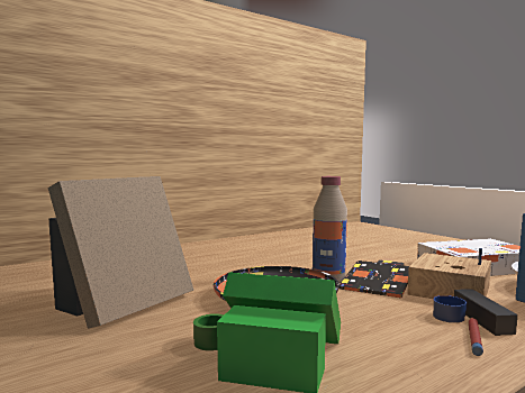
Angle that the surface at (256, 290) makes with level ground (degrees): 46
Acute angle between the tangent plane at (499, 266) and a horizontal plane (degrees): 90
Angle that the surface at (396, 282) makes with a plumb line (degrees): 81
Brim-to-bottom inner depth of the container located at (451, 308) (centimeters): 1.7
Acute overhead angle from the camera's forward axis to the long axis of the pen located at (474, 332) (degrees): 23
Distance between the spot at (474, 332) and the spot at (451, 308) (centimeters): 5.4
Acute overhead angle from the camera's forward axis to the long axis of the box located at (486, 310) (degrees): 4
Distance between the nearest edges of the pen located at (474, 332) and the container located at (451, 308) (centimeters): 0.7
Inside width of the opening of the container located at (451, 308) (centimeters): 3.6
